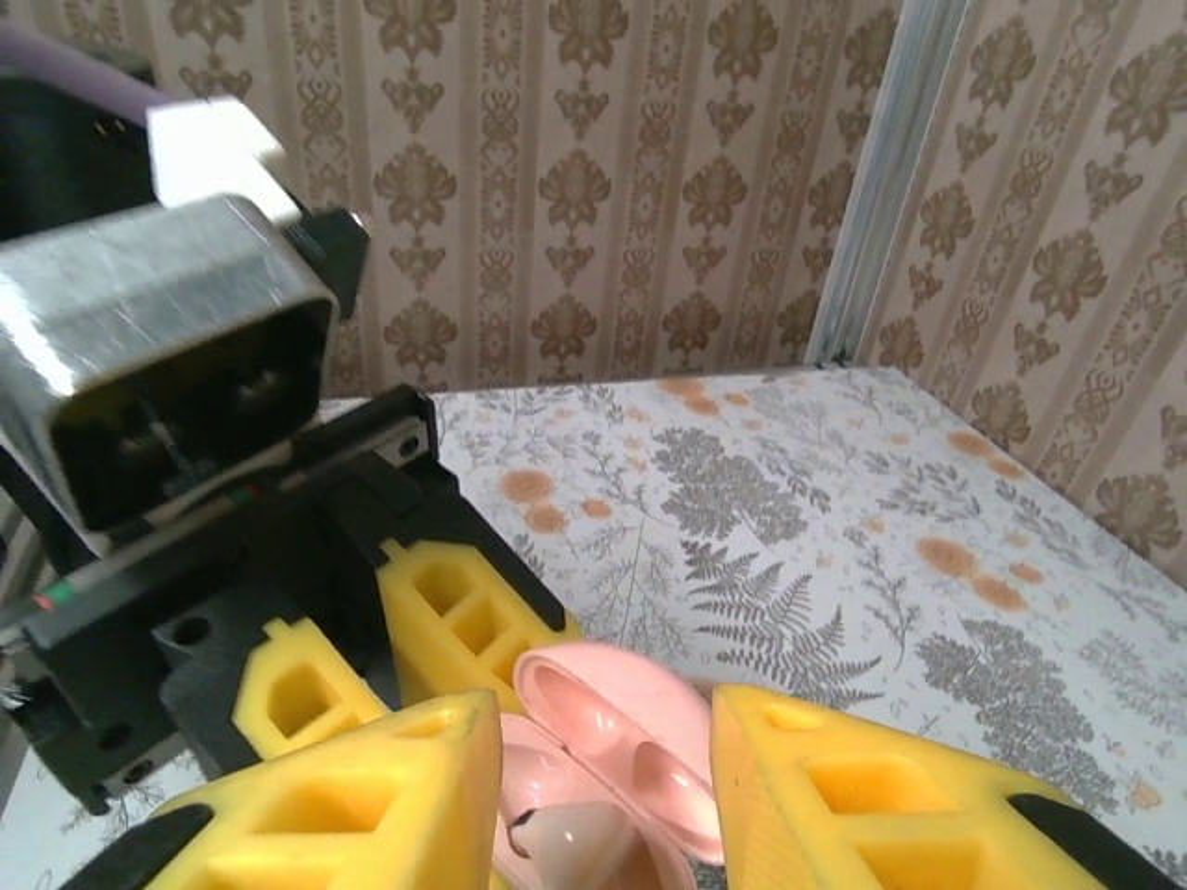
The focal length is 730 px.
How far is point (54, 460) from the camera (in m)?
0.091
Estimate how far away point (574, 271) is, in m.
0.703
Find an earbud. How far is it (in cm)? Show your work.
Pixel: (575, 842)
Opposite edges: (512, 846), (633, 846)
Apparent size = 633 − 512 = 121 px
Physical size ≈ 1.9 cm
Depth = focal length × physical size / apparent size = 730 × 1.9 / 121 = 11.5 cm
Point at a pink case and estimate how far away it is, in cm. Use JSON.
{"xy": [616, 731], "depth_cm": 12.2}
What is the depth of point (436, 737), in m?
0.077
